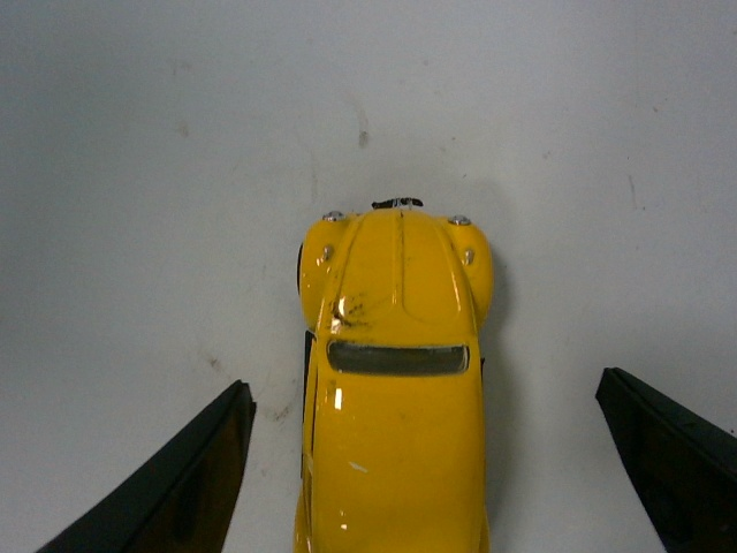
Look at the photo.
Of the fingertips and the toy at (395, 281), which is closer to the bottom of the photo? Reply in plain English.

The fingertips are closer to the bottom edge than the toy at (395, 281).

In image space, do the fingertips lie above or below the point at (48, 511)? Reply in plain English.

The fingertips appear above the point at (48, 511) in the photo.

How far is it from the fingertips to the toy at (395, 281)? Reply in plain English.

The gap from the gripper tips to the toy at (395, 281) is around 0.023 m.

